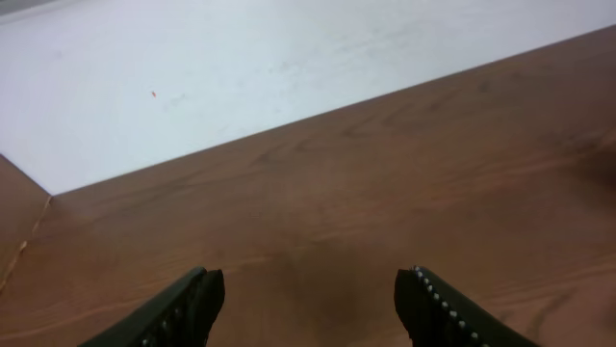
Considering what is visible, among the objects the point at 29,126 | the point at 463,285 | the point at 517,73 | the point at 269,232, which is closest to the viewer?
the point at 463,285

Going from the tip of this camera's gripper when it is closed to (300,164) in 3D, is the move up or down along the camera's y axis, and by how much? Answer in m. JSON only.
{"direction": "up", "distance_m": 0.053}

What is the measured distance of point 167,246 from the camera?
57.3cm

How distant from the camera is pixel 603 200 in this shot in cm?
47.3

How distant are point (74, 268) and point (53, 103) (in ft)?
1.064

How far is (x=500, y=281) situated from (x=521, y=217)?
12.0 centimetres

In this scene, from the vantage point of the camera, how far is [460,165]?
572 mm

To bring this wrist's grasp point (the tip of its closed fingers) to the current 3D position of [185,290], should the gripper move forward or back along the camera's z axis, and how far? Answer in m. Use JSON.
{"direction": "back", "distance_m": 0.018}

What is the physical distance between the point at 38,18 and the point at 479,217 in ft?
2.620

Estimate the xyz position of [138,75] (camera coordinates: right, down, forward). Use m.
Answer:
(-0.340, -0.194, 0.613)

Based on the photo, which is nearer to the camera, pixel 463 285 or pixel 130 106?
pixel 463 285

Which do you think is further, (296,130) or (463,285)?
(296,130)

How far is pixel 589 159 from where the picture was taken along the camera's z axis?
0.526 metres

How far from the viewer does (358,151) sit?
64.8cm

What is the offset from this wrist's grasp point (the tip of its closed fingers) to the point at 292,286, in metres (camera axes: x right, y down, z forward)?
(-0.027, 0.137, 0.378)

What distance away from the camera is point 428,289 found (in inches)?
3.17

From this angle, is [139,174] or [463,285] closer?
[463,285]

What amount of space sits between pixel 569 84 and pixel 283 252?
697 millimetres

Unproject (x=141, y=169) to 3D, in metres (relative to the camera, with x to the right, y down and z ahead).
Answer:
(-0.409, -0.011, 0.752)

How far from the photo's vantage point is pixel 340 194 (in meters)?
0.580

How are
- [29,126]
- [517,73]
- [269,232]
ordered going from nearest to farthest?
[269,232] < [29,126] < [517,73]

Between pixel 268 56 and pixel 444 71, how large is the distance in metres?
0.431

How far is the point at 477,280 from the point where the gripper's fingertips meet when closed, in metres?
0.421

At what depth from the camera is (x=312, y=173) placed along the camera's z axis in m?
0.631

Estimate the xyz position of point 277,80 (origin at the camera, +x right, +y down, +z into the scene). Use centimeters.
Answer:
(-7.1, -20.4, 68.4)

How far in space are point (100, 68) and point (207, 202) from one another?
32.5 cm

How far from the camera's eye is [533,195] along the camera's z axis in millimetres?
501
